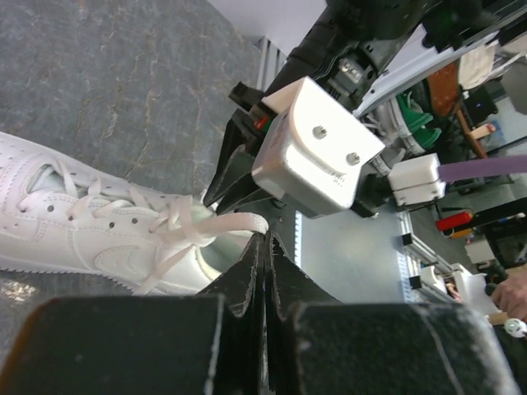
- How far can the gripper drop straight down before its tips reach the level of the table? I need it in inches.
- 8.1 inches
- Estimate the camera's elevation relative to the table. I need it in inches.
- 12.0 inches
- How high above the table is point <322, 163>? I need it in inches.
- 9.7 inches
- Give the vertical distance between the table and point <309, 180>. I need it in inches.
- 9.4 inches
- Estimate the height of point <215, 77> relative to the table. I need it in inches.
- 0.0 inches
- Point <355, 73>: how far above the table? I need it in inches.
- 9.8 inches
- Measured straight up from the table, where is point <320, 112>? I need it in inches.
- 9.8 inches
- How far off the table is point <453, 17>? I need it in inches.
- 12.0 inches
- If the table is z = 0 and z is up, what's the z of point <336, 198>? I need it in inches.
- 9.5 inches
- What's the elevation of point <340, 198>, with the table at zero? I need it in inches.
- 9.6 inches
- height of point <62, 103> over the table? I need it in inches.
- 0.0 inches
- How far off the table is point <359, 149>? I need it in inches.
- 10.0 inches
